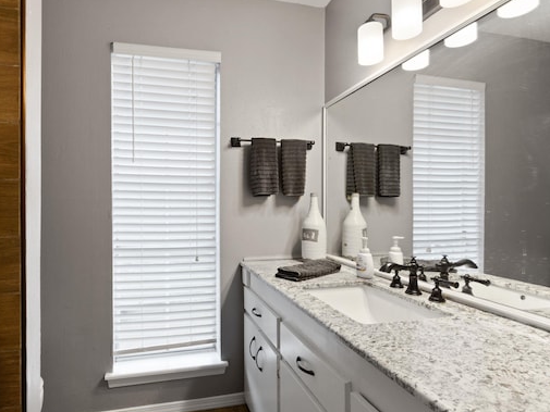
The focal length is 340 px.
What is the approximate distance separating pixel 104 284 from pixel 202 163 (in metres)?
0.87

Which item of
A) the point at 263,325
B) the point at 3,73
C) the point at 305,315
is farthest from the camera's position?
the point at 263,325

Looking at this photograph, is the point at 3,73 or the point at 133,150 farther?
the point at 133,150

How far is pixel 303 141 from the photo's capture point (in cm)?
208

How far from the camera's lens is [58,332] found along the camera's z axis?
5.77 feet

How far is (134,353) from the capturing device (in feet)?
6.29

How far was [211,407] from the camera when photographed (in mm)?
2020

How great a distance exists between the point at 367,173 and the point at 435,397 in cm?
126

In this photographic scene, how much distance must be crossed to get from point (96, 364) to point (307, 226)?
142 cm

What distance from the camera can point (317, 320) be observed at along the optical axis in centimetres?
108

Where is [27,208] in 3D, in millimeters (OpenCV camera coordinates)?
(-740, 7, 970)

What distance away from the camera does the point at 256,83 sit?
208cm

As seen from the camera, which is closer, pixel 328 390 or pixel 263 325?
pixel 328 390

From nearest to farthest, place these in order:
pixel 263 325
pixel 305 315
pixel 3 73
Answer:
1. pixel 3 73
2. pixel 305 315
3. pixel 263 325

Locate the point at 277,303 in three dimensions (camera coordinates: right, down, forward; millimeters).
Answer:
(5, 427, 1504)

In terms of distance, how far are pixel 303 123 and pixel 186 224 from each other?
0.96 meters

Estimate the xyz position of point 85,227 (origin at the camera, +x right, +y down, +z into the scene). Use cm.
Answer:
(-104, 12, 179)

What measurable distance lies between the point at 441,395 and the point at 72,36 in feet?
7.09

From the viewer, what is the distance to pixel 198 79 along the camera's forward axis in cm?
199

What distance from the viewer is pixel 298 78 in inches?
85.5

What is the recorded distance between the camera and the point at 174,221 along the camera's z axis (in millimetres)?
1969

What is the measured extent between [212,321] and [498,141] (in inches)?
66.5
